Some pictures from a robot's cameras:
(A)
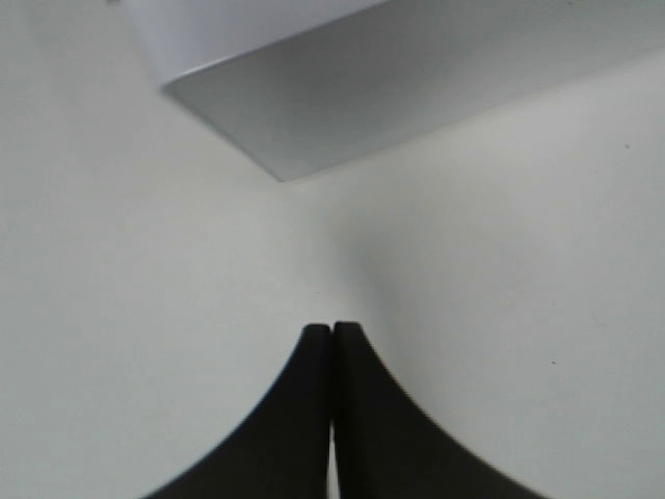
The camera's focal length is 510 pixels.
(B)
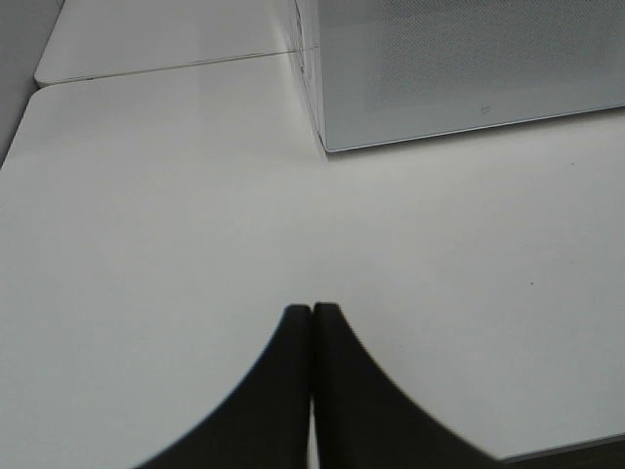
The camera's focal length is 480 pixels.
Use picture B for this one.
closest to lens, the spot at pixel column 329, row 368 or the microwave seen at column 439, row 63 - the spot at pixel column 329, row 368
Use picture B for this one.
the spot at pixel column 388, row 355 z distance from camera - 38cm
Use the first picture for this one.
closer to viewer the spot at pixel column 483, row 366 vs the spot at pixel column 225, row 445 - the spot at pixel column 225, row 445
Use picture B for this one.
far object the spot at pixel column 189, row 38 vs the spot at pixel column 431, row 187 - the spot at pixel column 189, row 38
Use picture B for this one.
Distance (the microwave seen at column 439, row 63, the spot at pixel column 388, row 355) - 27cm
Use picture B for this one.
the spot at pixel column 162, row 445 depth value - 35cm
